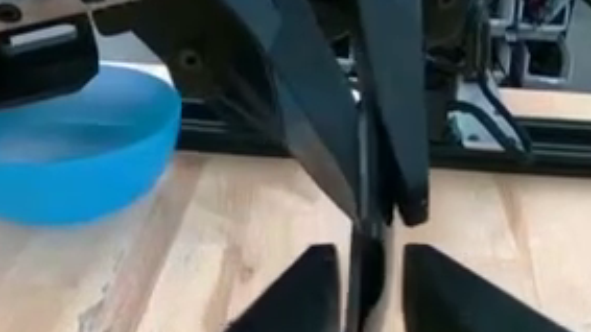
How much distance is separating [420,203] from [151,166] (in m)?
0.367

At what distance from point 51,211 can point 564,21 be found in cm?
196.4

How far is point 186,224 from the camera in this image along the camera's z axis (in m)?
0.474

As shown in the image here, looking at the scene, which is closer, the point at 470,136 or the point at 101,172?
the point at 101,172

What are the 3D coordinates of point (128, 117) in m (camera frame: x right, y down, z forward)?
(-0.132, -0.038, 0.533)

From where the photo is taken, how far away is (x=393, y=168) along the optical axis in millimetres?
118

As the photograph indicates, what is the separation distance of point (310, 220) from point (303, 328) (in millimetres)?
408

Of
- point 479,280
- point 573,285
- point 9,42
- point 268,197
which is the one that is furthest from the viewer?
point 268,197

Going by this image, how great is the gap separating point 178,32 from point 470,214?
0.382 m

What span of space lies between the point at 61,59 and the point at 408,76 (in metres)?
0.105

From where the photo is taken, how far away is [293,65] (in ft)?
0.417

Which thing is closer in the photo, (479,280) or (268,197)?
(479,280)

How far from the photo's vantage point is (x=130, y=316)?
0.390m

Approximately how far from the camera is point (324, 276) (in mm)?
91

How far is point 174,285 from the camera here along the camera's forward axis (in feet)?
1.362

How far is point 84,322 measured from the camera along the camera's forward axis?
384 millimetres

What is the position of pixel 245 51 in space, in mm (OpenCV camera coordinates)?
(-11, -26, 153)

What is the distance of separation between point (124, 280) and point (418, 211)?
0.332 meters

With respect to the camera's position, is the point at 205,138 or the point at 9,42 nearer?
the point at 9,42

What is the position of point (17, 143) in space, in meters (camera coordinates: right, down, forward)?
(-0.214, -0.018, 0.520)

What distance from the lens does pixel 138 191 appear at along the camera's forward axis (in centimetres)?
47.2

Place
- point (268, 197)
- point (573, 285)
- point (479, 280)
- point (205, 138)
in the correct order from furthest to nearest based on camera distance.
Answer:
point (205, 138) → point (268, 197) → point (573, 285) → point (479, 280)

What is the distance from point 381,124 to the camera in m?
0.120
